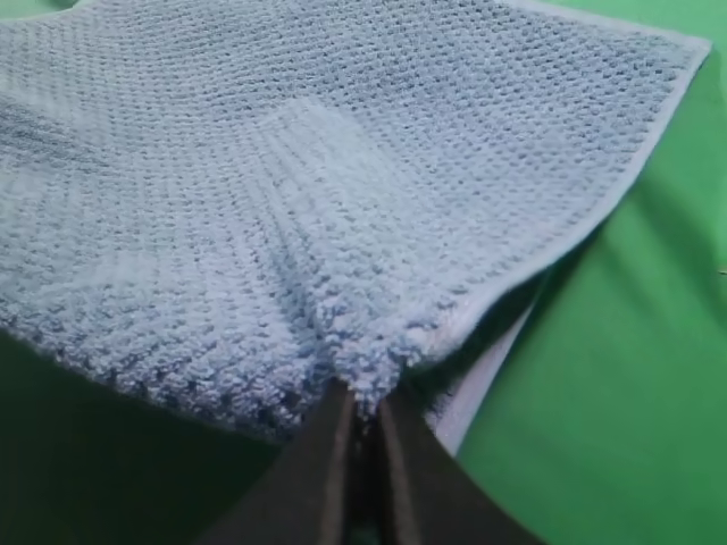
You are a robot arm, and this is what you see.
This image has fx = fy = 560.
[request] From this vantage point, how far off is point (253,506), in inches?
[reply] 2.8 inches.
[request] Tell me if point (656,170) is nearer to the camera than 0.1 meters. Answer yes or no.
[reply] No.
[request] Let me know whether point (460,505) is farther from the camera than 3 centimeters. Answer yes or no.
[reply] Yes.
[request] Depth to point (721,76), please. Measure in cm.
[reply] 29.4 centimeters.
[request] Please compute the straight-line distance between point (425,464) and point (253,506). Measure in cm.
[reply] 2.6 centimeters.
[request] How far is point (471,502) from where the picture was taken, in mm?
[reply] 74 millimeters.
